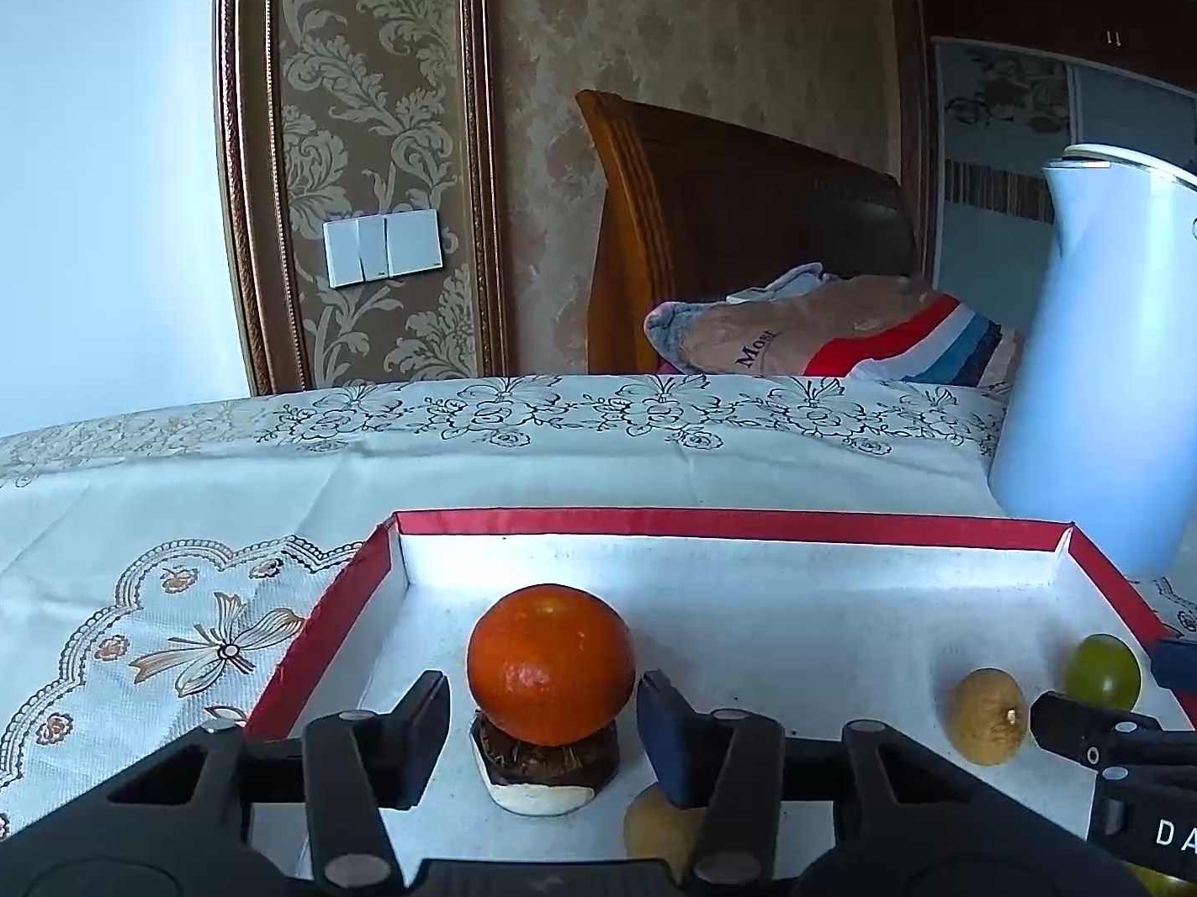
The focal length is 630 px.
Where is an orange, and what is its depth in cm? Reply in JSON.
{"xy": [548, 656], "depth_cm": 14.8}
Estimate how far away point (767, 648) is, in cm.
22.0
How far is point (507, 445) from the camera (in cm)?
39.1
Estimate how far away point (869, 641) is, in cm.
21.9
